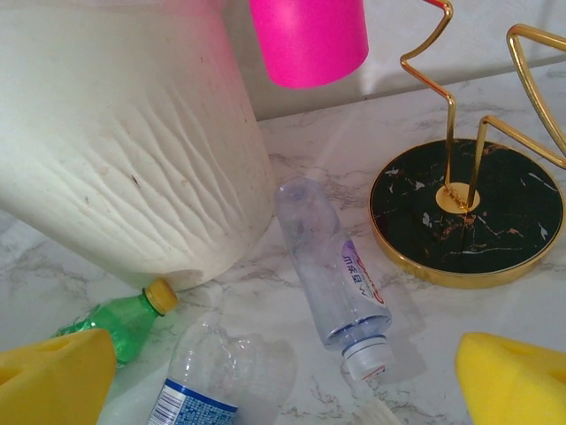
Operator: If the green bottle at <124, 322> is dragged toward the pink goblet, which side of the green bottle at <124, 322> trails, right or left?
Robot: Left.
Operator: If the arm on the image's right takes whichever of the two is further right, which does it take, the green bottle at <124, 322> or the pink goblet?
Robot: The pink goblet.
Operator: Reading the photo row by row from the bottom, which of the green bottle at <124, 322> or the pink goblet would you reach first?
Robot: The green bottle.
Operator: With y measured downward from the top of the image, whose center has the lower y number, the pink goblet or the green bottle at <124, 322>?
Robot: The pink goblet.
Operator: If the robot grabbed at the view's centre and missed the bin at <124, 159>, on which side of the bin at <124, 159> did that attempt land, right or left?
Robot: Right.
